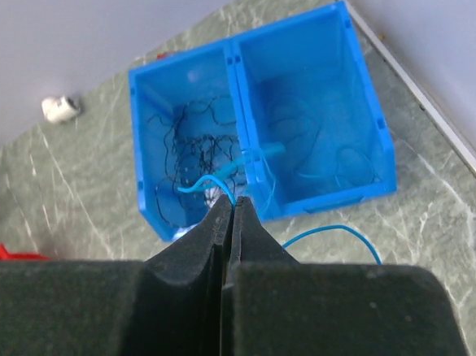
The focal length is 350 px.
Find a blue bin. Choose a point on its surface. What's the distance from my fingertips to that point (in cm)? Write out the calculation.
Where the fingertips would meet: pixel (234, 203), depth ≈ 14.9 cm
Blue bin: pixel (309, 102), depth ≈ 52.9 cm
Ahead = object depth − fingertip depth = 52.9 − 14.9 = 38.0 cm
Right of the fingertips ≈ 9.8 cm
Down from the fingertips ≈ -10.5 cm
Distance = √(ahead² + right² + down²) = √(38.0² + 9.8² + (-10.5)²) = 40.6 cm
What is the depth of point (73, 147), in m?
0.625
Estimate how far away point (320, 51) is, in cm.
50.7
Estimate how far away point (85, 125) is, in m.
0.630
